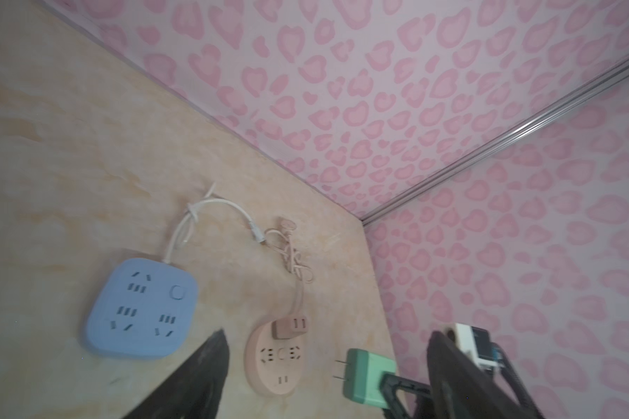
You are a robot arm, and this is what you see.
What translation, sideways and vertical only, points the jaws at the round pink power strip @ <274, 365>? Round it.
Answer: left: 8 cm, down: 27 cm
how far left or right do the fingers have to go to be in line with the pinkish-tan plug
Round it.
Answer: left: 5 cm
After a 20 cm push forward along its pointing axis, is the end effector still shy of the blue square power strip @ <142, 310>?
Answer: no
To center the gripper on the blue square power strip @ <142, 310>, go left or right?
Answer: left
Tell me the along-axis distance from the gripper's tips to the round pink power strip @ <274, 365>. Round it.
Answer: 16 cm
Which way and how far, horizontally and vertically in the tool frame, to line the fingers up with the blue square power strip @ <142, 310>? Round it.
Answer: left: 21 cm, down: 13 cm
